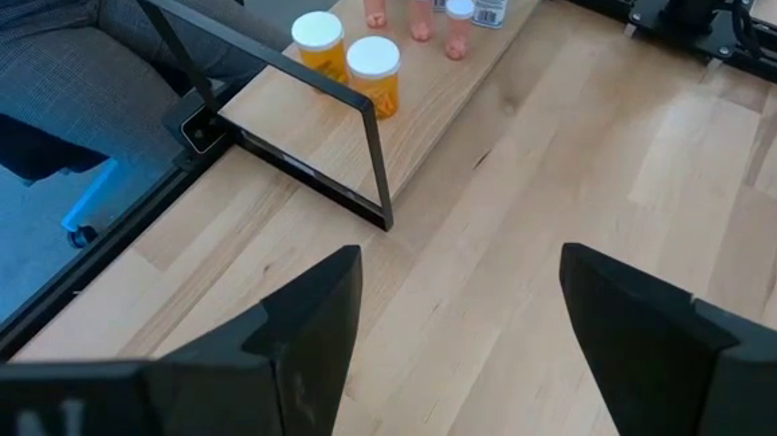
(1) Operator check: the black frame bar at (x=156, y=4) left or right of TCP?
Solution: Left
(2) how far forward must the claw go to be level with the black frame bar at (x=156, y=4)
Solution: 22.9 centimetres
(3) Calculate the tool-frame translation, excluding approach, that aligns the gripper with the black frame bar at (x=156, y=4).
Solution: Left 20.1 centimetres and up 7.2 centimetres
